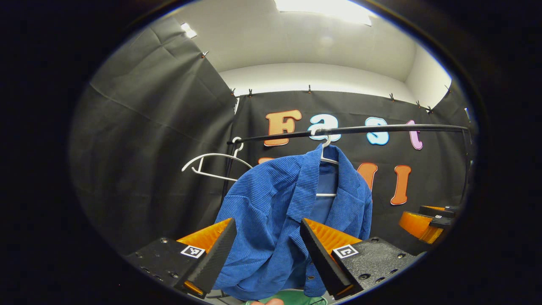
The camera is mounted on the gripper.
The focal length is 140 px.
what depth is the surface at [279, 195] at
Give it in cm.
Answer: Estimated at 28.2 centimetres.
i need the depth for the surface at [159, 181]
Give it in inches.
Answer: Its depth is about 18.2 inches.
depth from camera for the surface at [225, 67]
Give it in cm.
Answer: The camera is 191.8 centimetres from the surface at [225, 67].
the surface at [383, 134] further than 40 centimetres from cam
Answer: yes
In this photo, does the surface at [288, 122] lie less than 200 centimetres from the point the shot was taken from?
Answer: yes
